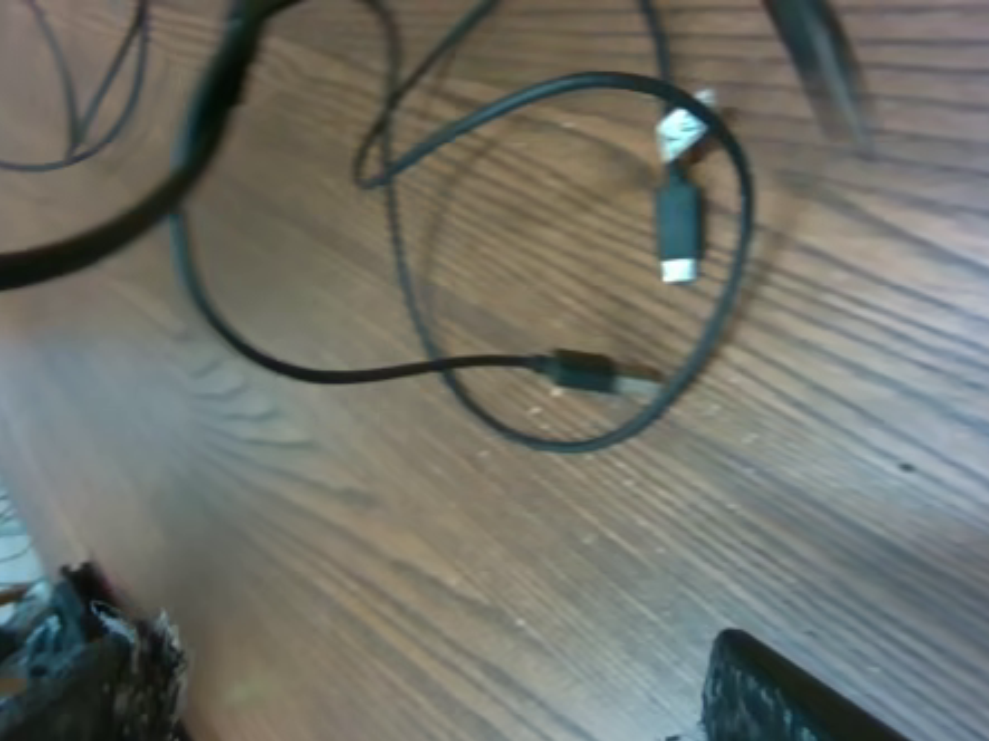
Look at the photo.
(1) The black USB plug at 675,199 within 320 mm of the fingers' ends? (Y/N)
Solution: Y
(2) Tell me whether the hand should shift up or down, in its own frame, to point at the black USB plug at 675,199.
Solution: up
